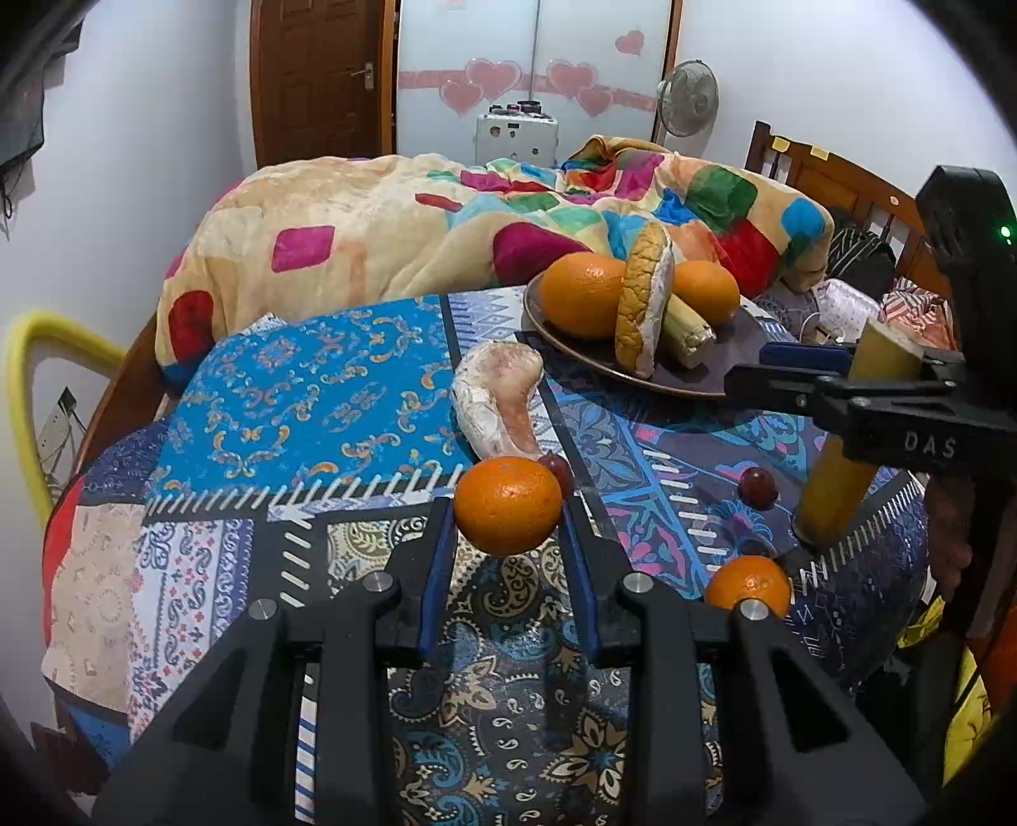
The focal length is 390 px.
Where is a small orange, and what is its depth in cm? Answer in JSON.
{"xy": [506, 506], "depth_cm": 10.6}
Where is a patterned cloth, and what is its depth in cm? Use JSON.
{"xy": [510, 729], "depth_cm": 10.0}
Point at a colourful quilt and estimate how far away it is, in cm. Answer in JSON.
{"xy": [319, 236], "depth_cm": 45.8}
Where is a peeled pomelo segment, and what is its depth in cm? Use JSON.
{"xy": [496, 377], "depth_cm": 21.2}
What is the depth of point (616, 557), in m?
0.09
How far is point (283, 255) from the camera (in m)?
0.44
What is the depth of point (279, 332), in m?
0.26
